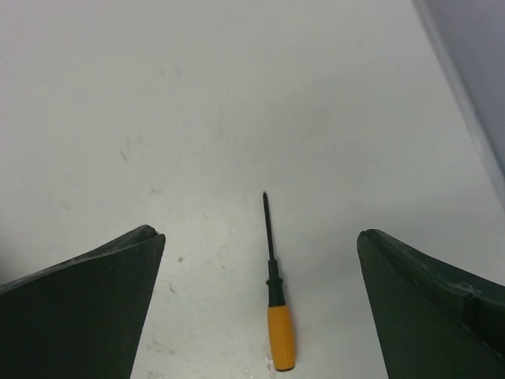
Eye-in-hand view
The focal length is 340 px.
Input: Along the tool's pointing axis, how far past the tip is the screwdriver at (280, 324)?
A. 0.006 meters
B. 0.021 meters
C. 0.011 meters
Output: B
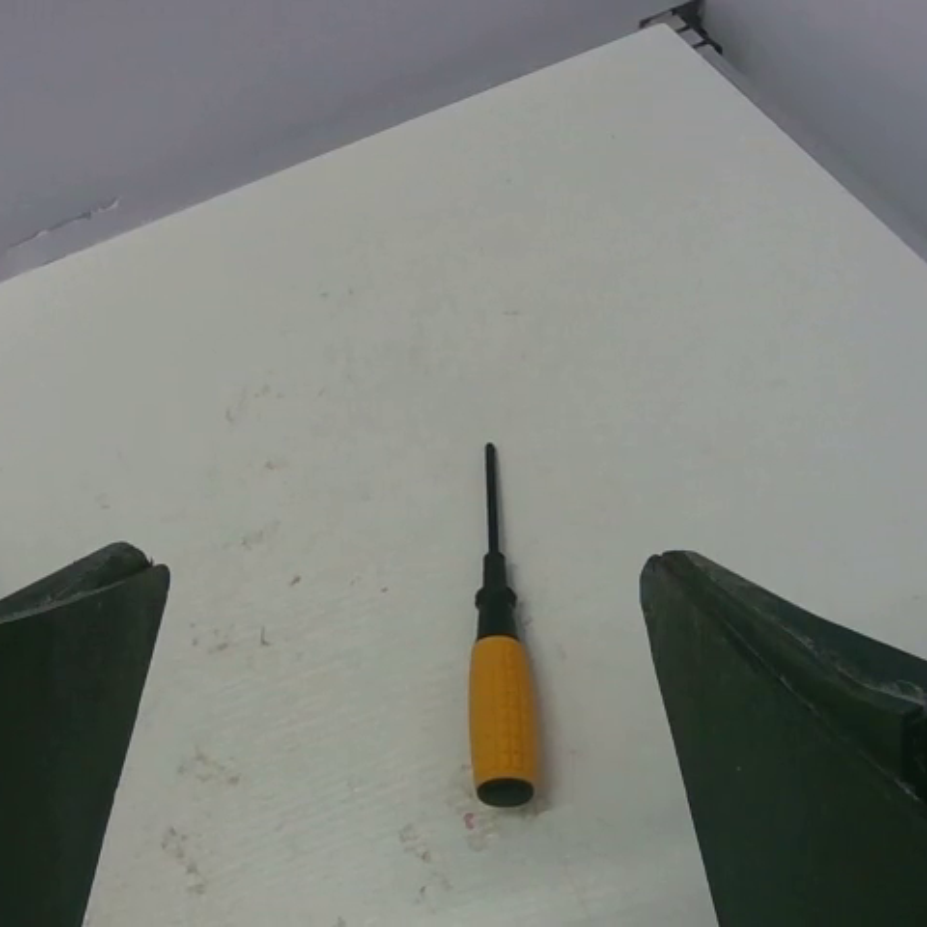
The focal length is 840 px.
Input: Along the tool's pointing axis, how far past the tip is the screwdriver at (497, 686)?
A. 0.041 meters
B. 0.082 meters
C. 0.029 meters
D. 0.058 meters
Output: A
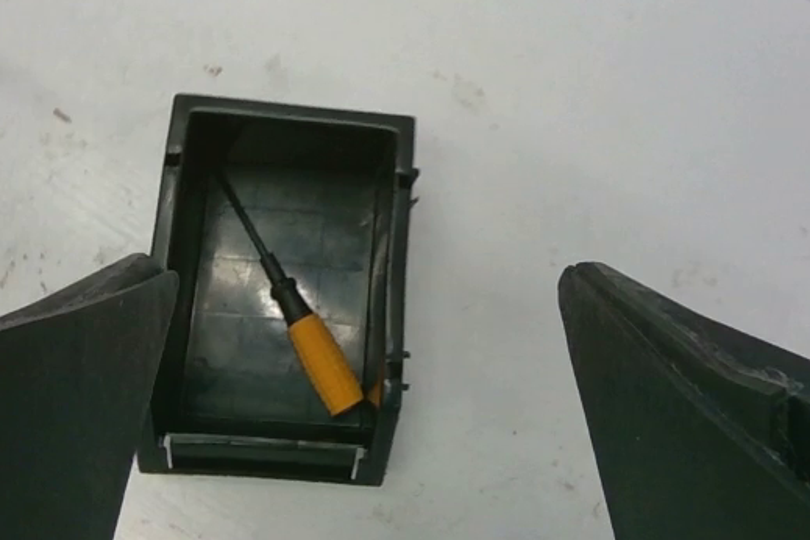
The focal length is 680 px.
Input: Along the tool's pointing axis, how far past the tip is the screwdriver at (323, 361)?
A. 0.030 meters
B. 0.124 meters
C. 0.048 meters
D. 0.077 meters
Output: D
